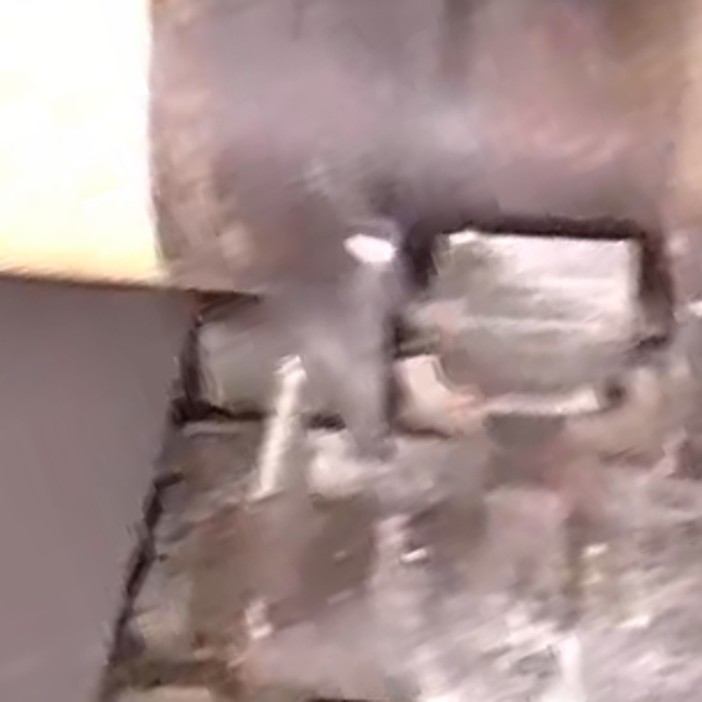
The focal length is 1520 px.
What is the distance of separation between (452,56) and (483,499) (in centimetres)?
23.2

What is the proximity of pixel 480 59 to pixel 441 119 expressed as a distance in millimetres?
33

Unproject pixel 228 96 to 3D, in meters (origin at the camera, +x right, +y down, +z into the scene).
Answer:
(-0.055, -0.114, 0.674)

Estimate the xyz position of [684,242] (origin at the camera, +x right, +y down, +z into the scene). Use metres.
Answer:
(0.141, -0.046, 0.645)

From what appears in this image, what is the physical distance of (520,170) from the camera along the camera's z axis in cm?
65.7

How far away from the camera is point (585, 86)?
0.64 m

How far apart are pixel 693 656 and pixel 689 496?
0.303 feet

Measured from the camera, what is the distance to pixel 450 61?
25.36 inches

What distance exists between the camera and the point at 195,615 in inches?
28.34

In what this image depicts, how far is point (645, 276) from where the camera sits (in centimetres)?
64.8

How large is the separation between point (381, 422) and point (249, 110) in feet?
0.51

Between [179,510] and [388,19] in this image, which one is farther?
[179,510]

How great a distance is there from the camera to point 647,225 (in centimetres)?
65.4

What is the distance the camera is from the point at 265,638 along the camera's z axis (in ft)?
2.33

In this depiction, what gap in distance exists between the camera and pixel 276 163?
68.4 centimetres

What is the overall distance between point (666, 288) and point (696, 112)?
79 mm

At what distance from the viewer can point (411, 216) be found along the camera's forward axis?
68.1cm

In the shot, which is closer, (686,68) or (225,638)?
(686,68)

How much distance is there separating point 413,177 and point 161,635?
0.24m

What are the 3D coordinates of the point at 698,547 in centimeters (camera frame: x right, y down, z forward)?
(16.5, 9.3, 73.2)

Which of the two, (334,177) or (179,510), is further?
(179,510)
